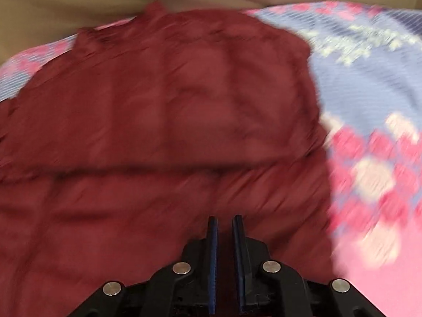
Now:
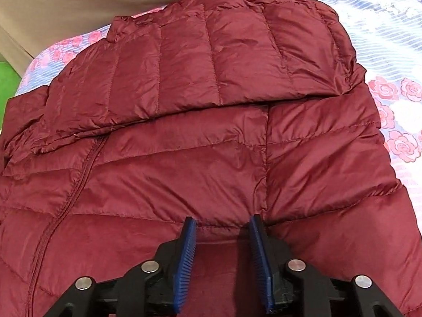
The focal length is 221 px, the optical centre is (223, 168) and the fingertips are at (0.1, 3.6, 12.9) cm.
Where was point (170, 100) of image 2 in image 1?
[119, 155]
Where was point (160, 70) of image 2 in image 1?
[111, 116]
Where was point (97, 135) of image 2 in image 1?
[54, 177]
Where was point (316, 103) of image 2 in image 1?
[267, 171]
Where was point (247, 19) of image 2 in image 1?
[206, 58]
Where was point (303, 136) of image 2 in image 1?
[248, 211]
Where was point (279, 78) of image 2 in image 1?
[231, 140]
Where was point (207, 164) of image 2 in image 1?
[153, 232]
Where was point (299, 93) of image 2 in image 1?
[249, 160]
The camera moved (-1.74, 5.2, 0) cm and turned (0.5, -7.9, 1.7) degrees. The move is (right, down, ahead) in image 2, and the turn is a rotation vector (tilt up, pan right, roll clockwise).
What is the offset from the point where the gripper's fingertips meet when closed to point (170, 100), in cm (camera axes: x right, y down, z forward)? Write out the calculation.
Same point in image 1: (119, 155)
Lens distortion: significant, but it mostly cancels in the depth
Without the rotation = (119, 155) rotated by (-0.5, 7.9, -1.7) degrees = (154, 160)
Shift in y = 160 − 100 = 60 px
Pixels from centre = 160 − 168 = -8 px
Depth = (focal length × move down − pixels from centre × move ahead) / shift = (221 × 5.2 − (-8) × 0) / 60 = (1149.2 − 0) / 60 = 1149.2 / 60 = 19.2 cm
Right of the camera ≈ -4.8 cm
Down from the camera ≈ -6.2 cm
Offset = (right, down, depth) − fingertips = (-4.8, -6.2, 19.2) − (0.1, 3.6, 12.9) = (-4.9, -9.8, 6.3) cm
Would closing now pinch that exact spot? no
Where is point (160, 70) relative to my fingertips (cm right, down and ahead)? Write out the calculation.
Same point in image 1: (111, 116)
Lens distortion: too large to triangulate
Depth by eye ≈ 20.0 cm
Right of the camera ≈ -6.3 cm
Down from the camera ≈ -9.7 cm
Offset = (right, down, depth) − fingertips = (-6.3, -9.7, 20.0) − (0.1, 3.6, 12.9) = (-6.4, -13.3, 7.1) cm
Would closing now pinch that exact spot? no
